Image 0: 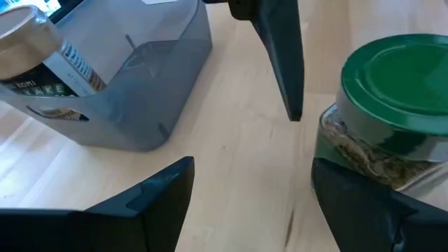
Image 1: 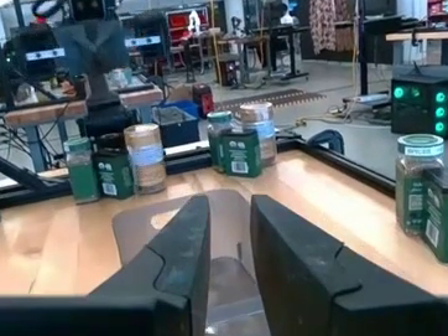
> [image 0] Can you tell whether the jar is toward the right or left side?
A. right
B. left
A
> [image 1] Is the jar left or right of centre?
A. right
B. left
A
